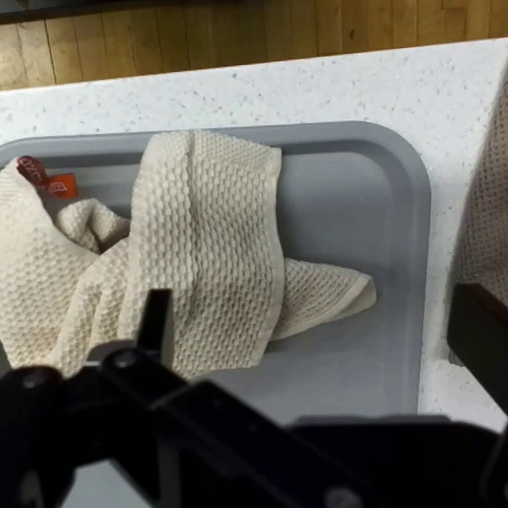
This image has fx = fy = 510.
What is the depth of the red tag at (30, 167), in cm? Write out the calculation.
Physical span ≈ 1.7 cm
Endpoints: (20, 157), (45, 182)
Apparent span = √((45 - 20)² + (182 - 157)²) = 35 px
Distance = focal length · physical span / apparent span = 510 · 1.7 / 35 = 24.8 cm
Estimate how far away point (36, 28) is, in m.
1.102
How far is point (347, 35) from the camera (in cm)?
119.5
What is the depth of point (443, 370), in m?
0.399
